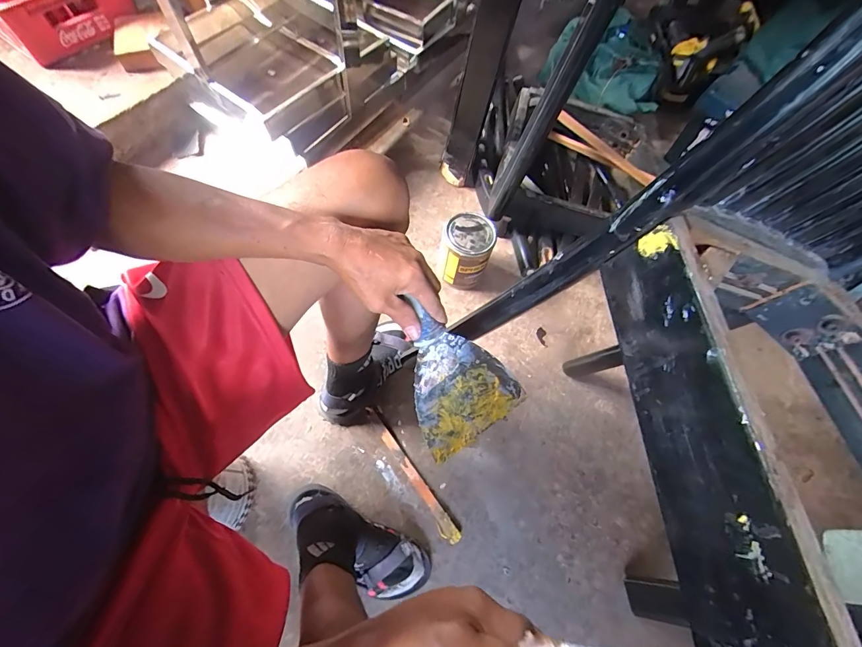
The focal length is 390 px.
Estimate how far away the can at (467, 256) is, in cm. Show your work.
Opposite edges: (466, 212), (466, 290)
Physical size ≈ 16.2 cm
Size in pixels = 290 - 212 = 78 px
Distance from the camera = focal length × physical size / size in pixels = 390 × 16.2 / 78 = 81.0 cm
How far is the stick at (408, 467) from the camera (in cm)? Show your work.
Opposite edges: (372, 407), (456, 542)
Physical size ≈ 28.0 cm
Size in pixels = √((456 - 372)² + (542 - 407)²) = 159 px
Distance from the camera = focal length × physical size / size in pixels = 390 × 28.0 / 159 = 68.7 cm
